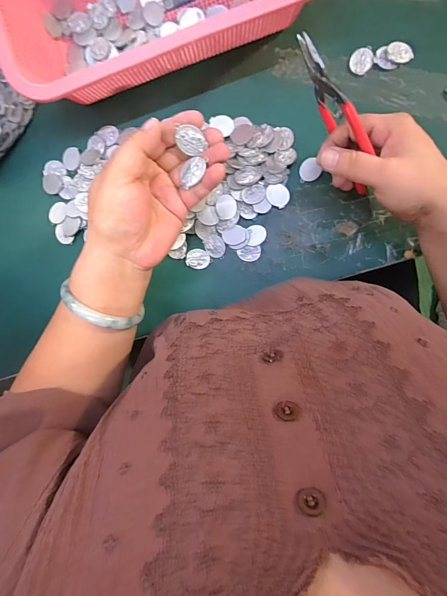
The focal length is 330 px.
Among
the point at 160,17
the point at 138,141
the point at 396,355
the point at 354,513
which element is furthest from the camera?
the point at 160,17

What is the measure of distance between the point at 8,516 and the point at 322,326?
22.0cm

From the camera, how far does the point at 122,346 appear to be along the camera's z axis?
0.945 ft

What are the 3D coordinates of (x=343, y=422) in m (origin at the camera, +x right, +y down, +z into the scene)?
(0.066, 0.068, 0.182)

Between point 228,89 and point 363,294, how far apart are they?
26.1cm

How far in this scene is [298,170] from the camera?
0.34 m

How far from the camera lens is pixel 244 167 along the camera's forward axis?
0.34 metres

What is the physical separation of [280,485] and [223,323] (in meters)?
0.12

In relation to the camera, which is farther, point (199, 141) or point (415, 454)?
point (199, 141)

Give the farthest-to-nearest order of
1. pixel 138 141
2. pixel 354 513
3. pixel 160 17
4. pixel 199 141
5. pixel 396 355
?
pixel 160 17 → pixel 199 141 → pixel 138 141 → pixel 396 355 → pixel 354 513

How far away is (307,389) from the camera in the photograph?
0.20 meters

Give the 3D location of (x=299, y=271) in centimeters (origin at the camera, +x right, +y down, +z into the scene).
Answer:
(8.1, -2.8, 35.0)

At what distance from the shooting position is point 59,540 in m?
0.17

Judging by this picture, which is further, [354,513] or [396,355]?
[396,355]

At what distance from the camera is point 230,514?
0.520 feet

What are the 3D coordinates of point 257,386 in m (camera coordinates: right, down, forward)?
(0.020, 0.053, 0.197)

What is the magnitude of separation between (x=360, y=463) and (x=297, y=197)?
263 millimetres

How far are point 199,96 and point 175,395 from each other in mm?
318

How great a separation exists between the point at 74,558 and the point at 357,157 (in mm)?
313

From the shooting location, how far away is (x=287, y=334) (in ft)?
0.74

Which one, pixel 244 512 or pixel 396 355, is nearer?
pixel 244 512

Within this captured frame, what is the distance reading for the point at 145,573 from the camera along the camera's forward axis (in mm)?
147

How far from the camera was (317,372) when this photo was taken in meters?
0.20
